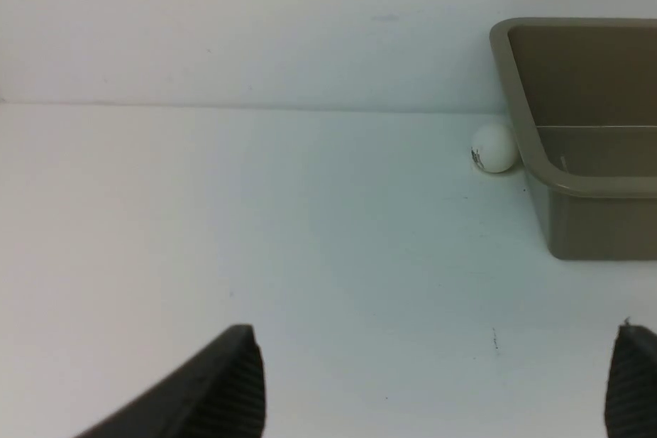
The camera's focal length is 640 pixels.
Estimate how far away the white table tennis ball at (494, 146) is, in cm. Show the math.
Physical size ≈ 4.0 cm
Edge pixels: (494, 123), (494, 172)
Apparent size = 172 - 123 = 49 px
Distance = focal length · physical size / apparent size = 640 · 4.0 / 49 = 52.2 cm
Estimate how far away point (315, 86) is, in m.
0.57
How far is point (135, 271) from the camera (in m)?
0.42
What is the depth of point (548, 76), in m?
0.55
